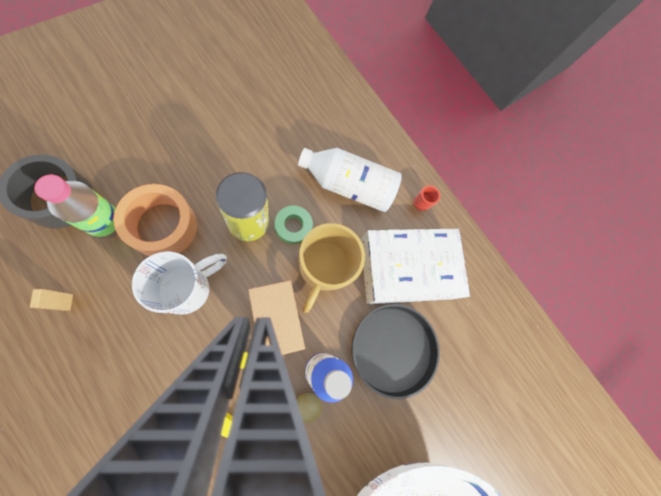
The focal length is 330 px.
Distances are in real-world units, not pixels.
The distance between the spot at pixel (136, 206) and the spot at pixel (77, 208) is 8.9 cm.
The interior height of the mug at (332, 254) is 7.5 cm.
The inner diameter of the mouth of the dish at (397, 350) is 13.6 cm.
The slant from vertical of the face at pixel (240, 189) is 90 deg.
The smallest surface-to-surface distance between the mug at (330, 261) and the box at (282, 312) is 1.7 cm.
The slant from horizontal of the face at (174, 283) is 0 deg.
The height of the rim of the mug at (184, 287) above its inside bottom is 9.0 cm.
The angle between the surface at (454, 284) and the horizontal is 0 deg.
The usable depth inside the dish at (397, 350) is 2.1 cm.
